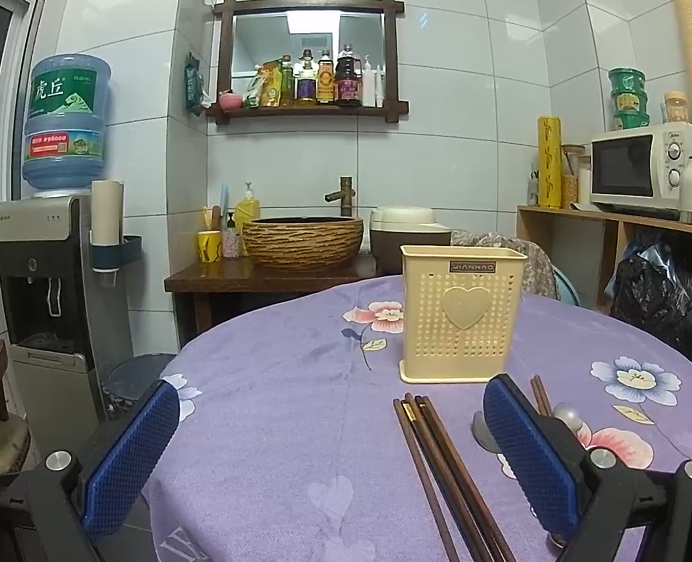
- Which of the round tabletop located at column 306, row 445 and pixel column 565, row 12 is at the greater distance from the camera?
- Pixel column 565, row 12
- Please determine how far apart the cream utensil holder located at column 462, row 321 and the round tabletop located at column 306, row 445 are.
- 217 millimeters
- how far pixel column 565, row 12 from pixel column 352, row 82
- 1031 millimeters
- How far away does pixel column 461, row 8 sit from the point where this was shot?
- 1297 millimeters
